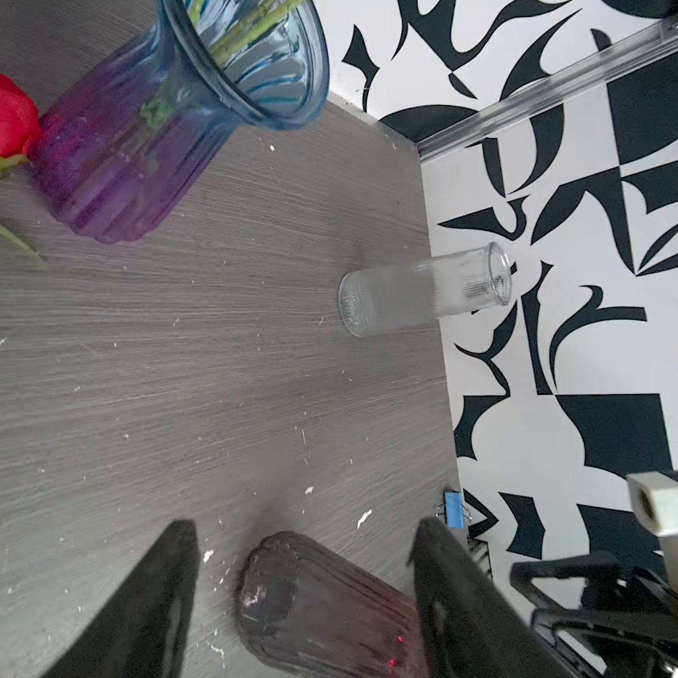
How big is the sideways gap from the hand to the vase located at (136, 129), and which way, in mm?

left: 94 millimetres

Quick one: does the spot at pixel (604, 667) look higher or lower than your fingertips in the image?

lower

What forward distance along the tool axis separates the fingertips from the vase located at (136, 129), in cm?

19.3 centimetres

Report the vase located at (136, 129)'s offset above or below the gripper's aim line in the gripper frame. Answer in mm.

up: 73 millimetres

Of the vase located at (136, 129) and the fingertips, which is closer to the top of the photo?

the vase located at (136, 129)

